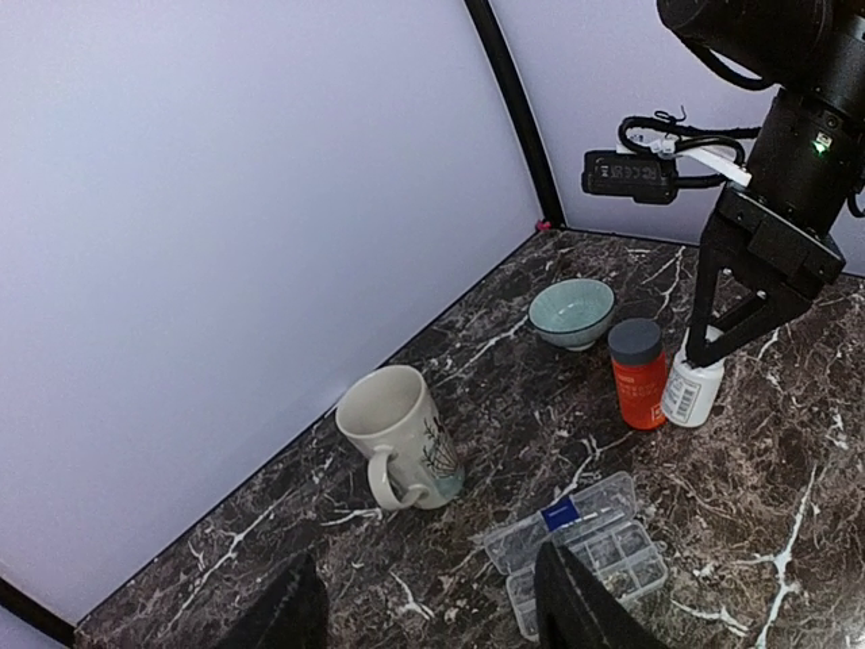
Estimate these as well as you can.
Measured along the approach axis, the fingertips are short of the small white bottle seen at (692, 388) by 14.2cm.
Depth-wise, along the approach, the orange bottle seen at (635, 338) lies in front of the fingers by 29.2cm.
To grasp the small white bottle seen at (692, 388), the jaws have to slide right.
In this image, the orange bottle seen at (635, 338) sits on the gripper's right.
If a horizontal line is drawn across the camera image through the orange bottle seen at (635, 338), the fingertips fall below it.
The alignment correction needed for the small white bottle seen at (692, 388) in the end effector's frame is 15.6cm right and 4.4cm down.
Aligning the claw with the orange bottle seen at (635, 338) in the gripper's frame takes 19.1cm right and 8.2cm down.
